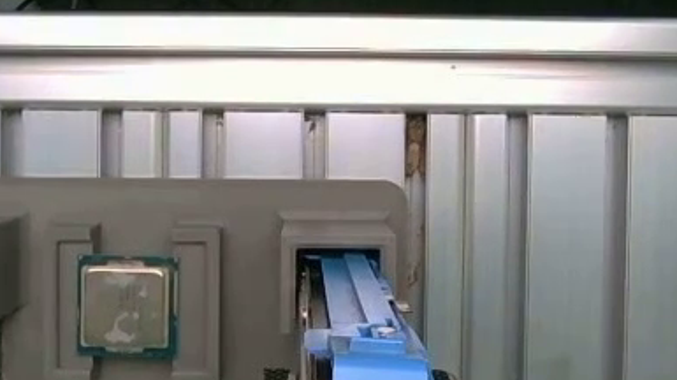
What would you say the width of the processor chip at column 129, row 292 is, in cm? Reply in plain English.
Width-wise, the processor chip at column 129, row 292 comes in at 3.4 centimetres.
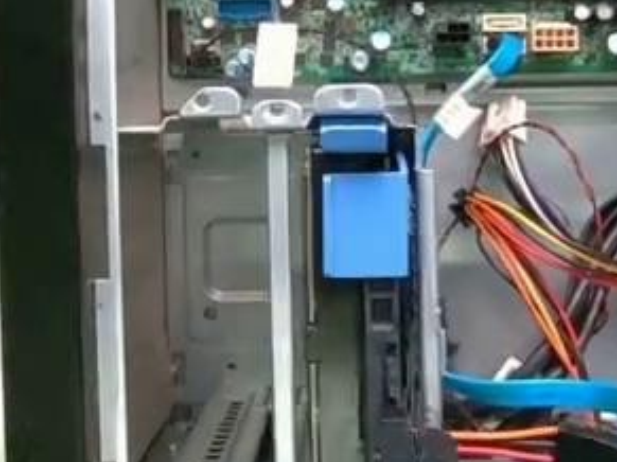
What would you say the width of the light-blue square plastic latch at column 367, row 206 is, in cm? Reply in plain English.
Width-wise, the light-blue square plastic latch at column 367, row 206 comes in at 2.2 centimetres.
